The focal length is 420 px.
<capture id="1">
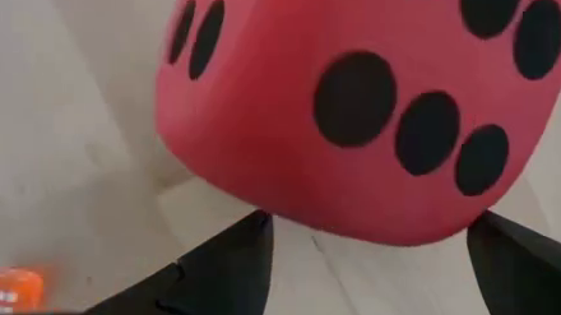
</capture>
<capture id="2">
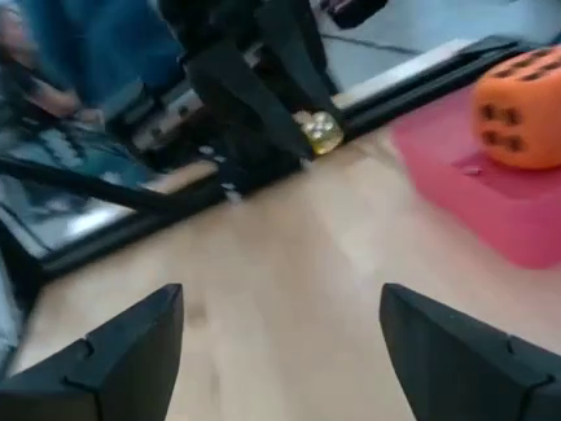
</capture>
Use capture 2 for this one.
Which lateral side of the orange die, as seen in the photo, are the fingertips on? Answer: Left.
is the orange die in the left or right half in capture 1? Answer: Left.
